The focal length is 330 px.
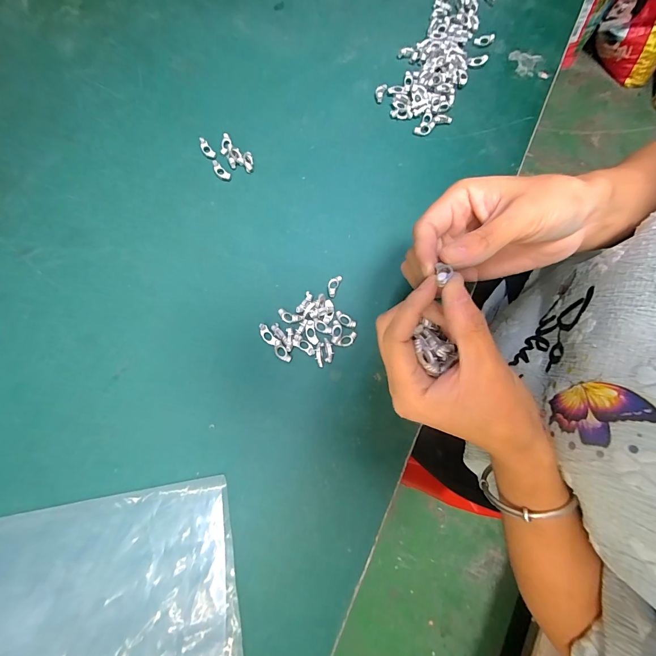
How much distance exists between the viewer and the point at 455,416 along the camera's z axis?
177 mm

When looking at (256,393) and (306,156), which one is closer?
(256,393)

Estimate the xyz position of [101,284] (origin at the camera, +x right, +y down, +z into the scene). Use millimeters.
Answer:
(-204, -40, 293)

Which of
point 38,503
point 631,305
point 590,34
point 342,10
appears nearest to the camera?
point 631,305

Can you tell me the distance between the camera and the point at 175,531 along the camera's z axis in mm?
248

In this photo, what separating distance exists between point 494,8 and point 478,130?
0.166 meters

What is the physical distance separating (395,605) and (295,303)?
38.90 inches

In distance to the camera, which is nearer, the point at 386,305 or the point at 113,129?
the point at 386,305

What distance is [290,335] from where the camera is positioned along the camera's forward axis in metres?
0.277

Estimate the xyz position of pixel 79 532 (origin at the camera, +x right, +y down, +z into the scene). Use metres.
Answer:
(-0.184, 0.151, 0.241)

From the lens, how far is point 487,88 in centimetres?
34.3

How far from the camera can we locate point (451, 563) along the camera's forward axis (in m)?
0.910

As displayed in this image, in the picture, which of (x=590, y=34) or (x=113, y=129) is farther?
(x=590, y=34)

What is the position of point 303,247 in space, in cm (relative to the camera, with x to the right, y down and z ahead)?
(-2.2, -7.5, 30.4)

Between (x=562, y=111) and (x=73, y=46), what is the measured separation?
158.9cm

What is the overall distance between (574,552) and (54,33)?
2.227 ft

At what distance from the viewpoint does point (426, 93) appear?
0.331 m

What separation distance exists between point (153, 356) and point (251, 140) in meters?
0.230

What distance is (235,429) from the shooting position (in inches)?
10.55

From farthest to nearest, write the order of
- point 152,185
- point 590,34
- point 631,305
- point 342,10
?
point 590,34, point 342,10, point 152,185, point 631,305

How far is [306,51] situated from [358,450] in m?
0.415

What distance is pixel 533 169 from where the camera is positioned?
3.887 feet

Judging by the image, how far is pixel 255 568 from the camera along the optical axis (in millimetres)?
247
